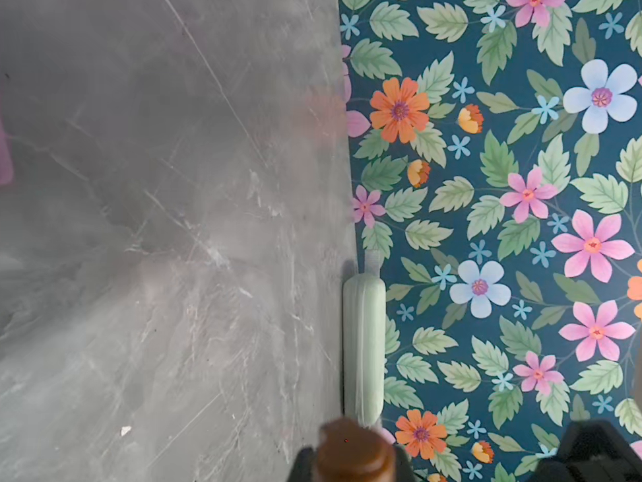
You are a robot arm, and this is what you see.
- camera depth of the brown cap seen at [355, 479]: 0.07 m
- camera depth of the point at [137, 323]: 0.22 m
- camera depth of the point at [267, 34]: 0.36 m
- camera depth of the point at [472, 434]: 0.73 m
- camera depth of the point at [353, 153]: 0.67 m
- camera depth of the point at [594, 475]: 0.13 m
